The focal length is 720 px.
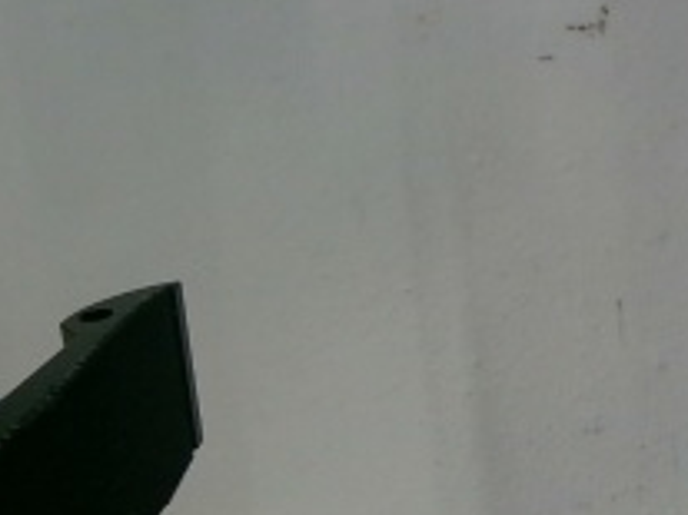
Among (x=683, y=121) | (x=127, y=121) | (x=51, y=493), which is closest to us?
(x=51, y=493)

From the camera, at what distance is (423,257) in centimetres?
23.7

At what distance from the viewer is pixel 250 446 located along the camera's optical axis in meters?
0.25

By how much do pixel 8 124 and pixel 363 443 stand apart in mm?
154

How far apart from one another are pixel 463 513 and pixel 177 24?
187mm

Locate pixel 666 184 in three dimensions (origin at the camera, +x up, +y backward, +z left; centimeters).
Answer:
(2.4, -22.5, -10.6)

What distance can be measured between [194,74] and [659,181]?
154 millimetres

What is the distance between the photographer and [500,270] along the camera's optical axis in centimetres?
23.5

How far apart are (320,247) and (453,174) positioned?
0.05m

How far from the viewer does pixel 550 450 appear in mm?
240

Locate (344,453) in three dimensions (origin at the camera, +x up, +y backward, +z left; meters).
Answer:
(-0.067, -0.248, -0.001)

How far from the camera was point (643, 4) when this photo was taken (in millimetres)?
219

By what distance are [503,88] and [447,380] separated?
0.10 m

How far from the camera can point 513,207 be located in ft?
0.76

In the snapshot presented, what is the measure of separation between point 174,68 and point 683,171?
167 millimetres

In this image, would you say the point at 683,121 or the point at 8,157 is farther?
the point at 8,157

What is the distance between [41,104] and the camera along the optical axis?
24.6 cm

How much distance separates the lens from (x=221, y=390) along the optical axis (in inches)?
9.86

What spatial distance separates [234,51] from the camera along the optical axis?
0.24 m

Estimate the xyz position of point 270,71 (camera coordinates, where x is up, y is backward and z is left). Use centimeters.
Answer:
(5.9, -23.6, 2.2)

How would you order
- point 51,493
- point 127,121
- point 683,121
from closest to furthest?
point 51,493
point 683,121
point 127,121

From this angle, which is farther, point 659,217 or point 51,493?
point 659,217

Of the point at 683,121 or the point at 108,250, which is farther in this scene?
the point at 108,250
